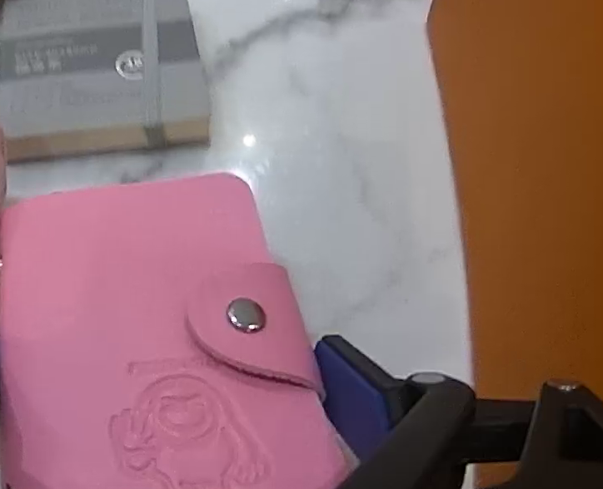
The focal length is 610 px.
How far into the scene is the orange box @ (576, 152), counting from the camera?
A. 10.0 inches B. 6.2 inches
B

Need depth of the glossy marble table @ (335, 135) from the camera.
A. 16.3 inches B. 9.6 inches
B

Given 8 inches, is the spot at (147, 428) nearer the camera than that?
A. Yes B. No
A

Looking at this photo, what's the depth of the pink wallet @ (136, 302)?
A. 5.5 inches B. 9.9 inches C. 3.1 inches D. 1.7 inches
A

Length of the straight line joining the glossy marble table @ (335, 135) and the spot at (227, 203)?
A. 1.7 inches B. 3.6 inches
B

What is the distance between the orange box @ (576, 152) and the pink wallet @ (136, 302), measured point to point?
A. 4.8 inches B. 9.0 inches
A

